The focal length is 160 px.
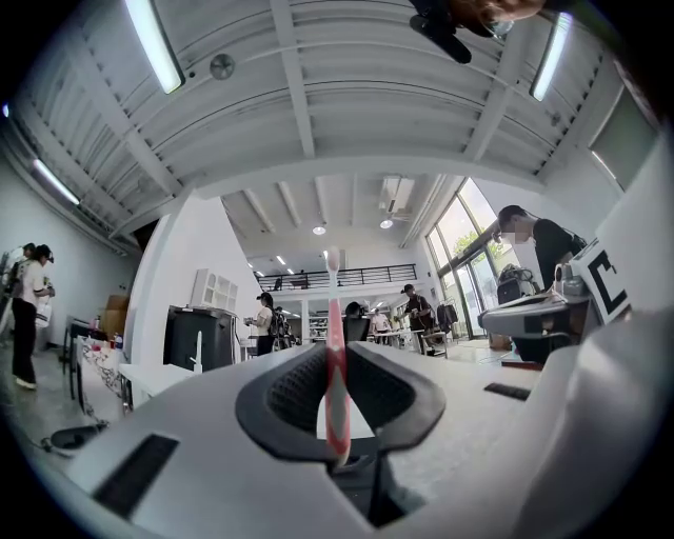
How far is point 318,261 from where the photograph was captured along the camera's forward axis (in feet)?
25.178

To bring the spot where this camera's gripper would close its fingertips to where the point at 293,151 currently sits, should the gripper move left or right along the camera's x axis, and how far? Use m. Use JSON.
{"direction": "left", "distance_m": 0.453}

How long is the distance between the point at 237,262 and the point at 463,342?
6.839 meters

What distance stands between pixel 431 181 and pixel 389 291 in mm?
4586

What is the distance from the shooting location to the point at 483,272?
359.0 centimetres

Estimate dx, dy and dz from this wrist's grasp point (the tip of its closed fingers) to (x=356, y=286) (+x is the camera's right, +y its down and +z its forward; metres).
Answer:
(0.892, 0.845, 6.651)

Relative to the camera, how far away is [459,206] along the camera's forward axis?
13.937 feet

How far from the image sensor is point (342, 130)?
4.217ft

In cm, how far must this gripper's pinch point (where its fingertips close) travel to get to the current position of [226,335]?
179.8

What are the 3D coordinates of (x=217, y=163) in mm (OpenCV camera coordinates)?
(-1381, -1201, 1405)

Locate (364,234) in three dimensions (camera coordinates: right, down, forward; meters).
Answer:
(1.461, -1.597, 7.742)

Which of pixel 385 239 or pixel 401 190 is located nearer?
pixel 401 190

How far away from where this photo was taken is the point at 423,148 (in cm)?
138.6

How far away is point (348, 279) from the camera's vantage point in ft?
23.414

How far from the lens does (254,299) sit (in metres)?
4.113

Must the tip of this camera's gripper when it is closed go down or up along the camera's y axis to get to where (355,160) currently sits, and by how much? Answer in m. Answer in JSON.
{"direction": "up", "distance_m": 1.100}

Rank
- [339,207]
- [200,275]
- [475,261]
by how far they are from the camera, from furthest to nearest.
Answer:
1. [339,207]
2. [475,261]
3. [200,275]

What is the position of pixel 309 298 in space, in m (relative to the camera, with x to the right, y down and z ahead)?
(-1.148, 1.403, 6.718)

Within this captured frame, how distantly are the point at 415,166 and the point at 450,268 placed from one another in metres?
5.078

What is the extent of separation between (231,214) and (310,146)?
255.04 inches

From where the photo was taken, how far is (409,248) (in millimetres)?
7461

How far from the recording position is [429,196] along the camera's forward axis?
15.672ft

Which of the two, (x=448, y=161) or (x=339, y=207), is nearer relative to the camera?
(x=448, y=161)

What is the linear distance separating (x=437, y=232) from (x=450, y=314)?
126.01 inches

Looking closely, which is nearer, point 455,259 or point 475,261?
point 475,261

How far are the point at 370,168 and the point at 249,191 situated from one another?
18.106ft

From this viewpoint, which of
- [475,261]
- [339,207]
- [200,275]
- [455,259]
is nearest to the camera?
[200,275]
